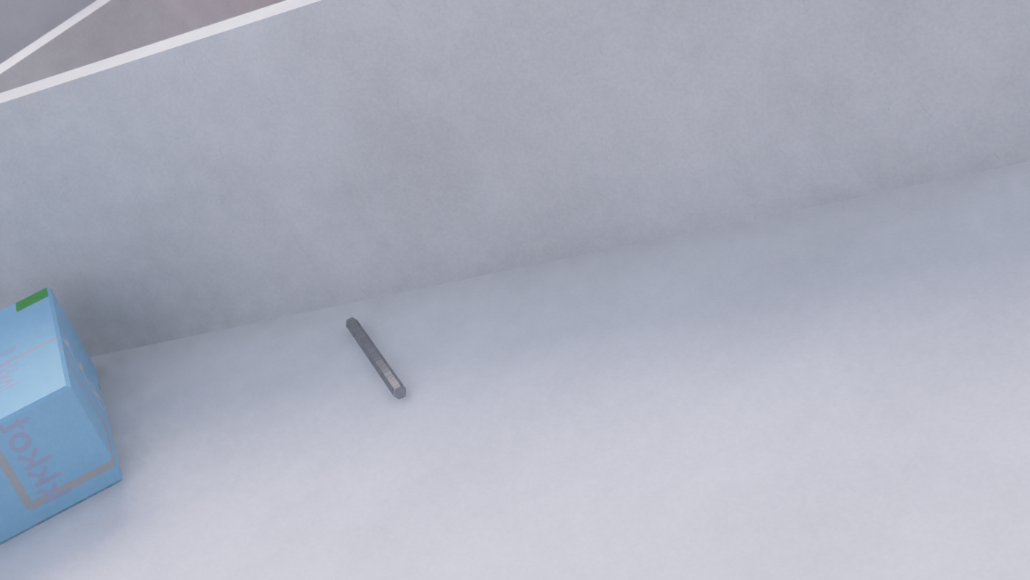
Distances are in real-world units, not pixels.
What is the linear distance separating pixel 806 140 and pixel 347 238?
119 millimetres

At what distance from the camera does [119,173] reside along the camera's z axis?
0.43 meters

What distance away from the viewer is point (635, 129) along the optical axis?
368 millimetres

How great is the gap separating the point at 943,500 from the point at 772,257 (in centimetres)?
10.6

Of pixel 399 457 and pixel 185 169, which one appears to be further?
pixel 185 169

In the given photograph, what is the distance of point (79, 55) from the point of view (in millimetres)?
505

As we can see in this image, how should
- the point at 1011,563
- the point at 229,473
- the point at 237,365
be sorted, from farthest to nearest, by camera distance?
the point at 237,365 > the point at 229,473 > the point at 1011,563

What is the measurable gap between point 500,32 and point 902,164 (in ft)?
0.30

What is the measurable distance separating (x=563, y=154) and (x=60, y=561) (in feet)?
0.46

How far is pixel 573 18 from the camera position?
360mm

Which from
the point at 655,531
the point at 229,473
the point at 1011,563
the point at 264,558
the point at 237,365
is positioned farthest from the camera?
the point at 237,365

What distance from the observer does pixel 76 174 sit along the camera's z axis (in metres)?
0.43

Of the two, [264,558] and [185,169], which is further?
[185,169]

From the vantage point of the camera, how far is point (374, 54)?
0.38 meters

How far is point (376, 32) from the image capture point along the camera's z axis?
0.38 metres

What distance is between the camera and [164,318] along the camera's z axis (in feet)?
1.47

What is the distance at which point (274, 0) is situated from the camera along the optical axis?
59.7 cm

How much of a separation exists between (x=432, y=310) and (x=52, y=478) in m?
0.09

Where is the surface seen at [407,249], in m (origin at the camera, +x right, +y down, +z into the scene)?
(-0.026, -0.010, 0.408)

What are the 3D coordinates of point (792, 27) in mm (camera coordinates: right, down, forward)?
(57, -54, 343)

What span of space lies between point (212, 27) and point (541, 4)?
0.295 feet

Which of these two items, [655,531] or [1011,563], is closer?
[1011,563]

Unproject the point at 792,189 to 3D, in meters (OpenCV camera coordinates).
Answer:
(0.060, -0.022, 0.362)
